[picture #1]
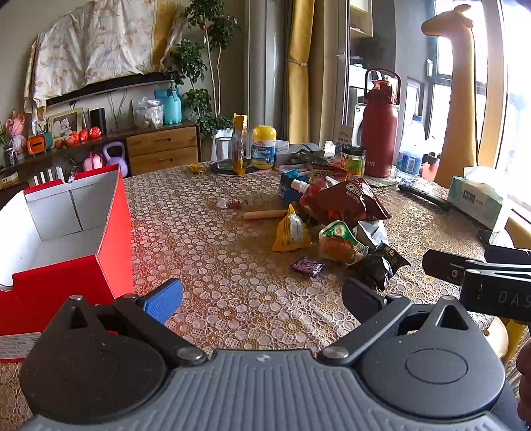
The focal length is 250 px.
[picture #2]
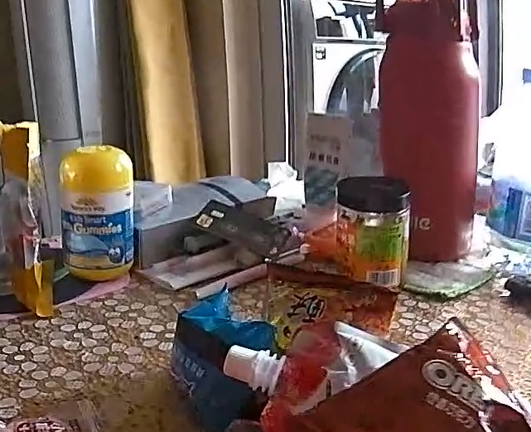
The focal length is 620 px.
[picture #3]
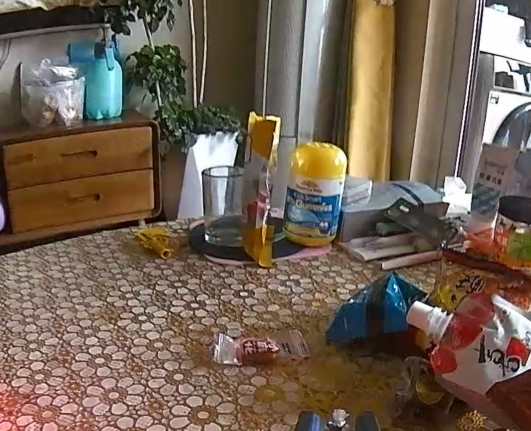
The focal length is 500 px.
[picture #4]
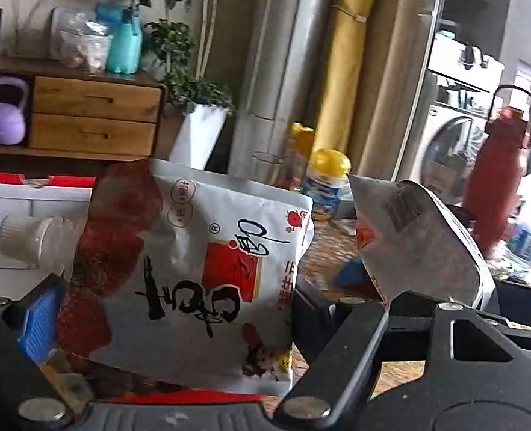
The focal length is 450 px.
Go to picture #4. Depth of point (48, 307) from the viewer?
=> 0.11 m.
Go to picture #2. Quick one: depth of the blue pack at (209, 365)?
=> 0.32 m.
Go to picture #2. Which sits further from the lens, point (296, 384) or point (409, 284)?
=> Point (409, 284).
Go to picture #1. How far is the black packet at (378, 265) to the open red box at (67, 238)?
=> 0.48 m.
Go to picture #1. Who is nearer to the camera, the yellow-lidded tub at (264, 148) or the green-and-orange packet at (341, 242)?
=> The green-and-orange packet.
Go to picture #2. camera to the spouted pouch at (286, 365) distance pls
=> 0.29 m.
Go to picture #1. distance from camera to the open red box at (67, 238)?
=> 0.33 m.
